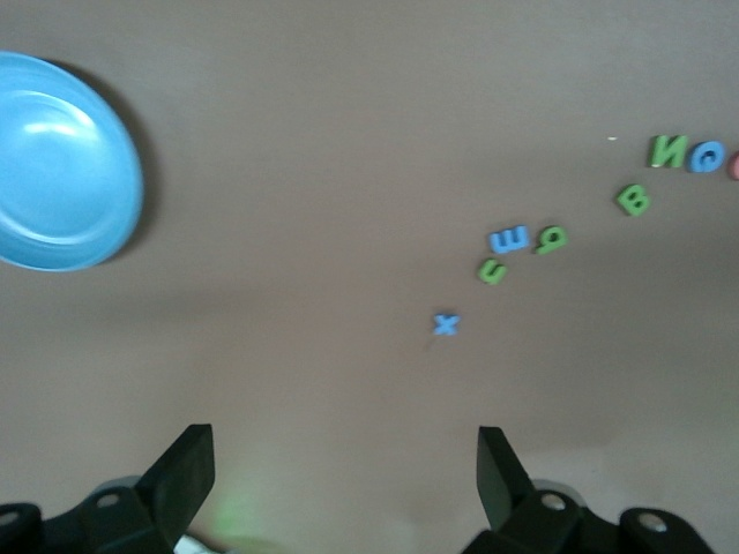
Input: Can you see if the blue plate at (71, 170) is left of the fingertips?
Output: Yes
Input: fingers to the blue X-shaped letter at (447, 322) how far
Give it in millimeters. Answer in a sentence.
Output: The distance separating the blue X-shaped letter at (447, 322) from the fingertips is 358 millimeters.
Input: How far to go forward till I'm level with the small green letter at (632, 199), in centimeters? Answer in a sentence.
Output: The approach-axis offset between the TCP and the small green letter at (632, 199) is 32 centimeters.
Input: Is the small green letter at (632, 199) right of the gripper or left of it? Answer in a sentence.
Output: With respect to the fingers, the small green letter at (632, 199) is located on the right.
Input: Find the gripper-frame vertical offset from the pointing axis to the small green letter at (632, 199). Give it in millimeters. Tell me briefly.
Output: It's 123 millimeters up.
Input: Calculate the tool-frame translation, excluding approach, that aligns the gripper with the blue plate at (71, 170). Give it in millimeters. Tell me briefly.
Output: Move 286 millimeters left and 147 millimeters up.
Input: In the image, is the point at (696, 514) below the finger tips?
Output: Yes.
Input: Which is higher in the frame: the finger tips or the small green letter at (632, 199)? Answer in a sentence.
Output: The small green letter at (632, 199) is higher in the frame.
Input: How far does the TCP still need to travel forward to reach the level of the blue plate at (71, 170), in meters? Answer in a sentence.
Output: To be level with the blue plate at (71, 170), the gripper must still advance 0.28 meters.
